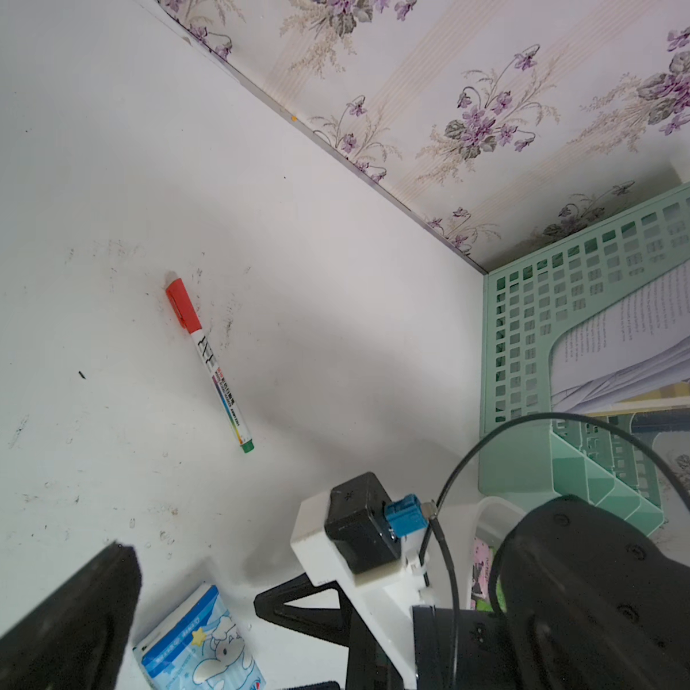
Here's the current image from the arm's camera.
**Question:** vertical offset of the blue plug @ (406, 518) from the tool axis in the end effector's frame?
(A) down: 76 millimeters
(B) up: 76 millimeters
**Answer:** (A) down: 76 millimeters

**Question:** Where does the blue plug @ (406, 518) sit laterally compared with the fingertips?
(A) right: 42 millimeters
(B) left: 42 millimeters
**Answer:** (A) right: 42 millimeters

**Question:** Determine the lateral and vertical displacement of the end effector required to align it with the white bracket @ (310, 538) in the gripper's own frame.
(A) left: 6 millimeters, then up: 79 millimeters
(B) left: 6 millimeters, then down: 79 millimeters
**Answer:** (B) left: 6 millimeters, then down: 79 millimeters

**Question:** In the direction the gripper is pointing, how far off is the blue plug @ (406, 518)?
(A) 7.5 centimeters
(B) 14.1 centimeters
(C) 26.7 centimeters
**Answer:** (A) 7.5 centimeters

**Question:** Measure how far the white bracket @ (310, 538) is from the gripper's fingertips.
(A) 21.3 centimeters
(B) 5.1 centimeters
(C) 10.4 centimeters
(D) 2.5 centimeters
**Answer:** (C) 10.4 centimeters

